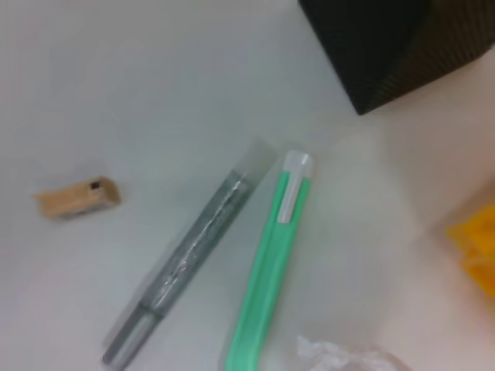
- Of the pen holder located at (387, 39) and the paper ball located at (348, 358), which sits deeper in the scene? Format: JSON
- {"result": "paper ball"}
